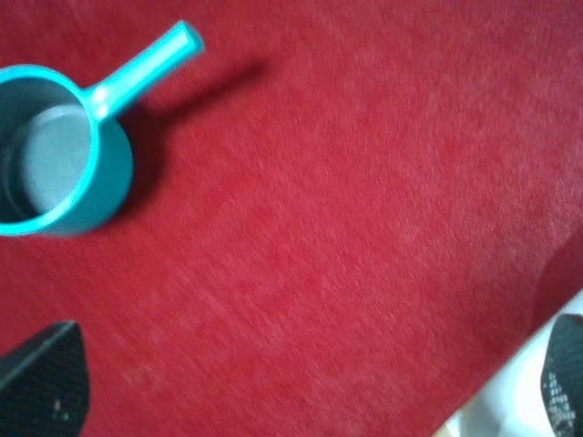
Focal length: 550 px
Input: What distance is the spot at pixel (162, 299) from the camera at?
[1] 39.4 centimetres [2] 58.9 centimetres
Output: 1
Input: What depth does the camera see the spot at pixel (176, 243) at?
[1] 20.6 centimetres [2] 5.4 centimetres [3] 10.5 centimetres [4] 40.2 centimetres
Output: 4
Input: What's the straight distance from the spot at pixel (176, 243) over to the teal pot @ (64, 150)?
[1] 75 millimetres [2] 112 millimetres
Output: 2
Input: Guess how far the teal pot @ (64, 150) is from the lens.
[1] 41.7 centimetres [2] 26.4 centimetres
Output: 1
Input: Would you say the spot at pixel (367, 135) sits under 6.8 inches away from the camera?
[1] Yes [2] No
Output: 2
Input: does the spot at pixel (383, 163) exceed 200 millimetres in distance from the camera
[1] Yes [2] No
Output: 1
